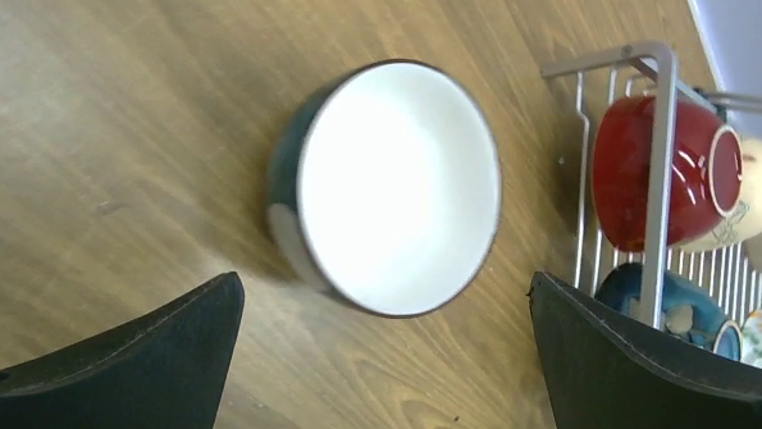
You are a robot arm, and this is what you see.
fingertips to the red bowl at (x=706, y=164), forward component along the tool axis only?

Still 14.2 cm.

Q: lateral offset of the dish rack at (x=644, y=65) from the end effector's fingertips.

I'd say 17.1 cm to the right.

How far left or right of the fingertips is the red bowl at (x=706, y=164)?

19.4 cm to the right, roughly.

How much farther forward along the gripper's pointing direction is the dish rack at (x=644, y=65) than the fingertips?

21.5 cm in the pointing direction.

